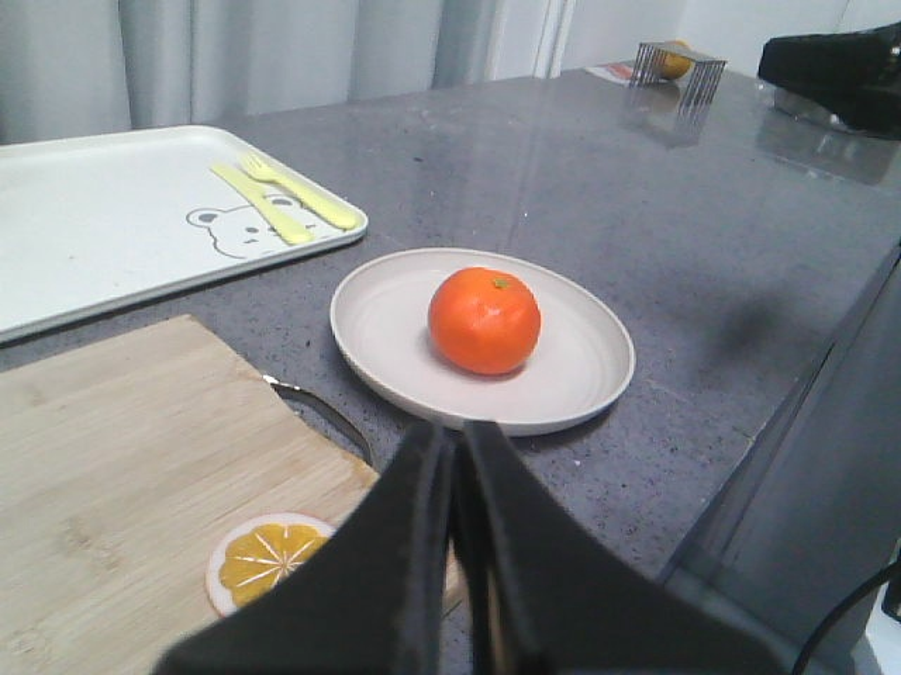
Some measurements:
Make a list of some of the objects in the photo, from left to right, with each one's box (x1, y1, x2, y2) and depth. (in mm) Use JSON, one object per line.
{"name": "white tray", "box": [0, 125, 367, 342], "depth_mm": 529}
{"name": "wooden cutting board", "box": [0, 316, 377, 674], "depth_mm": 324}
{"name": "orange slice", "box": [206, 513, 334, 616], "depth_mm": 287}
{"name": "yellow knife", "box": [210, 163, 314, 245], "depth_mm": 558}
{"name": "white plate", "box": [329, 248, 635, 436], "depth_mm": 464}
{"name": "orange fruit", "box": [428, 267, 541, 375], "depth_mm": 411}
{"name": "metal wire basket", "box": [629, 41, 726, 105], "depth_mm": 1235}
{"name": "orange fruit", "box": [660, 39, 691, 80], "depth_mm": 1330}

